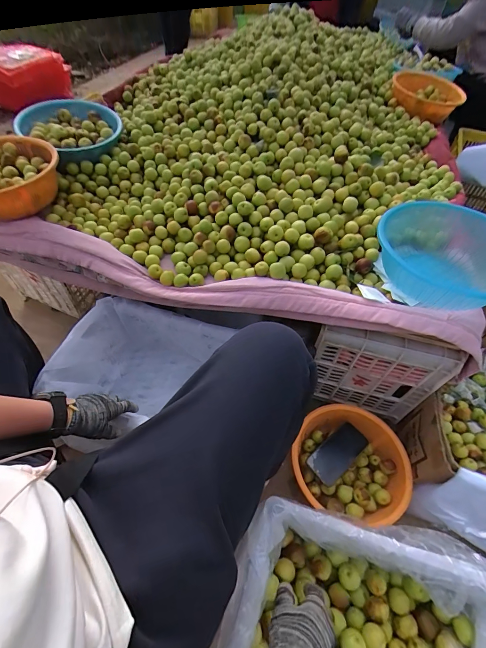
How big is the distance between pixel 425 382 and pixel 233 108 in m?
0.865

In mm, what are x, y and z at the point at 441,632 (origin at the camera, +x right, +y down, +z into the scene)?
(342, 530, 536)

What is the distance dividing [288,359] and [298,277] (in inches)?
12.50

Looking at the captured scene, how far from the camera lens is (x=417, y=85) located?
1.182 m

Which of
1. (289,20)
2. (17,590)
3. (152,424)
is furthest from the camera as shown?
(289,20)

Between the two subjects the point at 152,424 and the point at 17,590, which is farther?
the point at 152,424

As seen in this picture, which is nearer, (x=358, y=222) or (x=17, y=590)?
(x=17, y=590)

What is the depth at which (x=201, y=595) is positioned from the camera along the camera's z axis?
29.3 cm

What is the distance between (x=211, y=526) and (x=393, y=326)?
451mm

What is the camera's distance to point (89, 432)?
51.0cm

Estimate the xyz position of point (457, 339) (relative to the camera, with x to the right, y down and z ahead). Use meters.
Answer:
(0.387, 0.028, 0.564)

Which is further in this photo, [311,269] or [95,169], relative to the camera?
[95,169]

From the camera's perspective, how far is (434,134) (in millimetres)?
1037

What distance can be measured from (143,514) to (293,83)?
3.489 ft

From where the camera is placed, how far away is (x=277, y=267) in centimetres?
64.9

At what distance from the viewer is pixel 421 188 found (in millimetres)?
817

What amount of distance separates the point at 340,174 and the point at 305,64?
44.5 centimetres

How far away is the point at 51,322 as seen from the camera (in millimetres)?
1084

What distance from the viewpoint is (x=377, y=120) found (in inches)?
39.89

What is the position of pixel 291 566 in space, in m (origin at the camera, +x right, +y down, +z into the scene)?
(0.089, 0.448, 0.576)

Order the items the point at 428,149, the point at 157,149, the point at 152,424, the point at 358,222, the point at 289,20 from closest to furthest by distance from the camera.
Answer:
the point at 152,424, the point at 358,222, the point at 157,149, the point at 428,149, the point at 289,20

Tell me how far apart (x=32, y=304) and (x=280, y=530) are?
3.566 ft

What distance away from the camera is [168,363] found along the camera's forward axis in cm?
89.7
